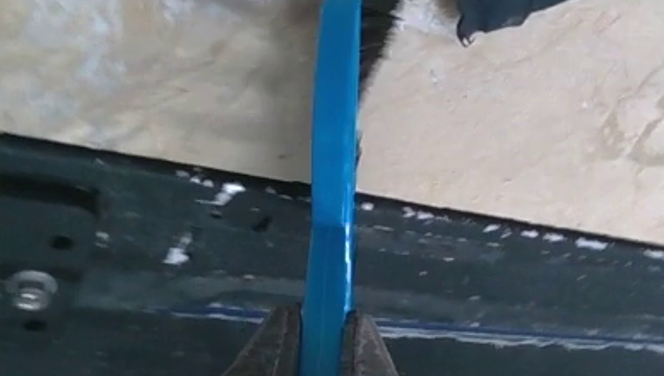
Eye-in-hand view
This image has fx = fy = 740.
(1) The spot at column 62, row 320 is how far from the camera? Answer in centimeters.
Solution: about 25.8 cm
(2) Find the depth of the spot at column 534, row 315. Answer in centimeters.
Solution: about 34.5 cm
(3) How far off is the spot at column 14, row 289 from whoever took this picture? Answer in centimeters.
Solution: about 24.1 cm
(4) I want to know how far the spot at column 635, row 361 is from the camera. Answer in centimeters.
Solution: about 40.5 cm
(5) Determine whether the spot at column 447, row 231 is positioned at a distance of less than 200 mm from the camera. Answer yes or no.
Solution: no
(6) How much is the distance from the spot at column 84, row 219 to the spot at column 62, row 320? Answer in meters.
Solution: about 0.049 m
